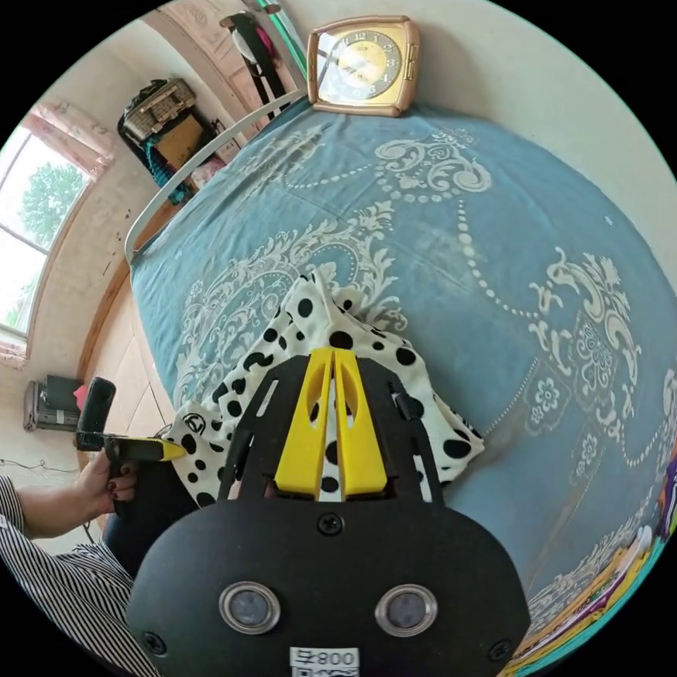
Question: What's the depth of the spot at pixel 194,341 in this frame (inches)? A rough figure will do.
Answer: 14 in

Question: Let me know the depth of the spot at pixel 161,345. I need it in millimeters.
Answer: 395 mm

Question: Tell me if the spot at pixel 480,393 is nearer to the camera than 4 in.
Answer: no

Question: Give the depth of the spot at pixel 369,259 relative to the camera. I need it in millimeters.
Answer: 318 mm

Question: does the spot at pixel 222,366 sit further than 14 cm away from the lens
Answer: yes

